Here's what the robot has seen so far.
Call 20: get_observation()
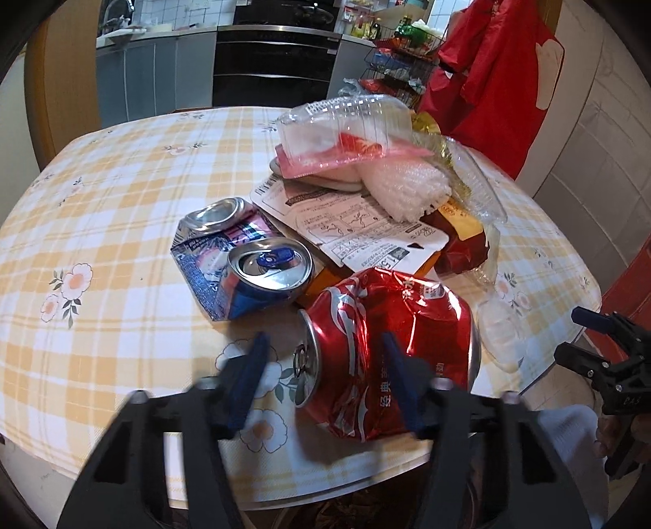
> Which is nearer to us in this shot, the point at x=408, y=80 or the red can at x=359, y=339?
the red can at x=359, y=339
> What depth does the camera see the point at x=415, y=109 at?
118.5 cm
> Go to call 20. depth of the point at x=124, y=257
15.9 cm
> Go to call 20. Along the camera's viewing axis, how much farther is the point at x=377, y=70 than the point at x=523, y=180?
43.5 cm
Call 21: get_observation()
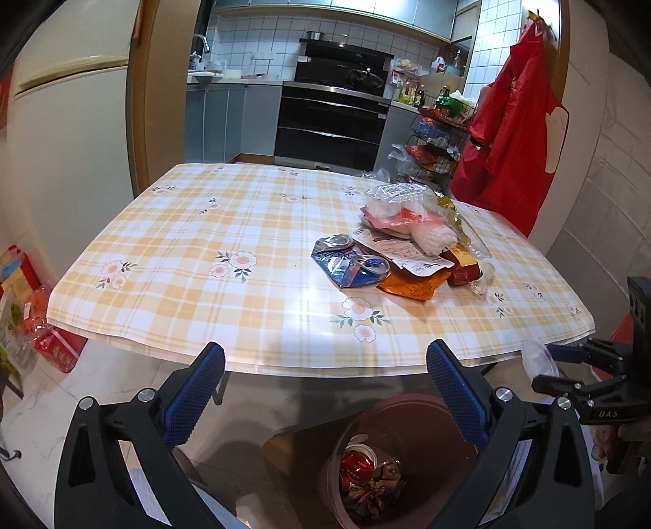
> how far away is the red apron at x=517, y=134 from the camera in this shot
58.9 cm
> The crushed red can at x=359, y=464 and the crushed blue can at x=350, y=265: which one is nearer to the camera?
the crushed blue can
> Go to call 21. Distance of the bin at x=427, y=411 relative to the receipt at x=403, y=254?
26.5 cm
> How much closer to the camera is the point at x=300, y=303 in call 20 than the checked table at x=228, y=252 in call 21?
18.0 cm
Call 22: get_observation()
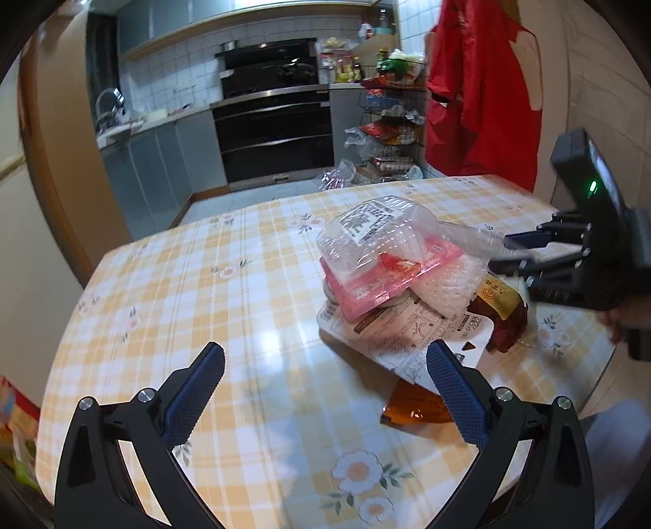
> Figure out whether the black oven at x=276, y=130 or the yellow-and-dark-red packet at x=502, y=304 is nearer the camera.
the yellow-and-dark-red packet
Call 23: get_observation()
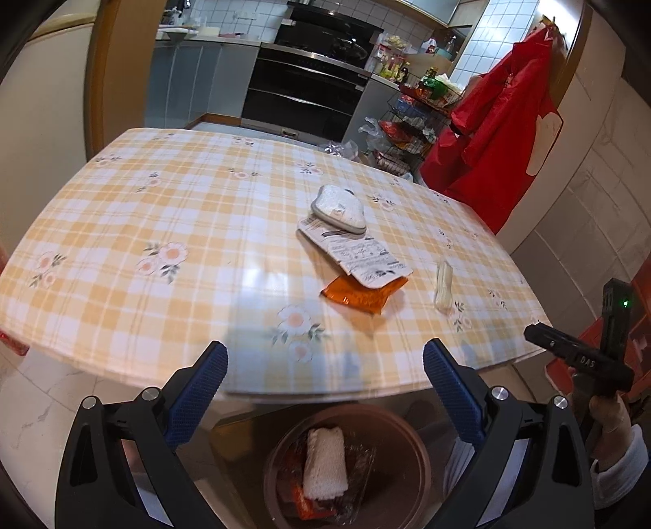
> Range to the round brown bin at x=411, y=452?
31.5 cm
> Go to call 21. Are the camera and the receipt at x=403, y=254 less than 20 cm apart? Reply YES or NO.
NO
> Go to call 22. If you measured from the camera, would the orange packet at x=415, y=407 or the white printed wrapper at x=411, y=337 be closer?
the orange packet
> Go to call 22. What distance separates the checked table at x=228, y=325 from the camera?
27.4 cm
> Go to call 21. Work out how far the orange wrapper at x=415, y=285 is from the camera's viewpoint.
34.5 cm
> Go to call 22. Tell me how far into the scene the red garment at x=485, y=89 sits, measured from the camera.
45.8 cm
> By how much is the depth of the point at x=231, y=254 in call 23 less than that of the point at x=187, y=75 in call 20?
94.3 cm
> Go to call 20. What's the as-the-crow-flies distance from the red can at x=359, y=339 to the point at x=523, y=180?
96.6 cm
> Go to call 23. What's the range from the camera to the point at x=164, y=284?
24.0 cm
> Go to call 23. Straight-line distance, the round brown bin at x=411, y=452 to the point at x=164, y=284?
43.7 cm
